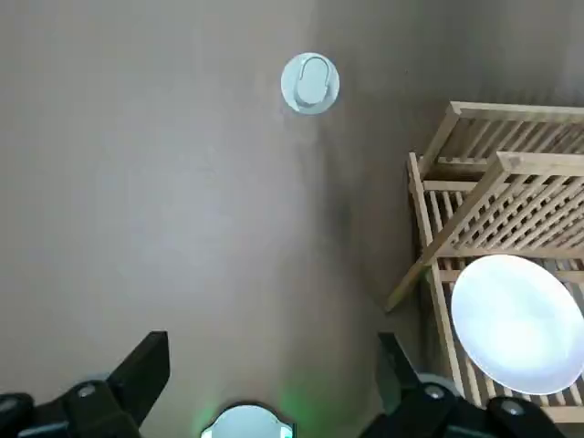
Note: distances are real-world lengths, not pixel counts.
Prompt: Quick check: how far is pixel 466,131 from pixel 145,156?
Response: 51.4 centimetres

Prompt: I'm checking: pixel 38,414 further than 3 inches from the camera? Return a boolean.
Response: True

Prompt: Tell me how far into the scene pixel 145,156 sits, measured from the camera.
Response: 58.8 centimetres

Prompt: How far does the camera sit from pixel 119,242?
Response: 62.3 centimetres

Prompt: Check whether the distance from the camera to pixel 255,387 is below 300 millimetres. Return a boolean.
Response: False

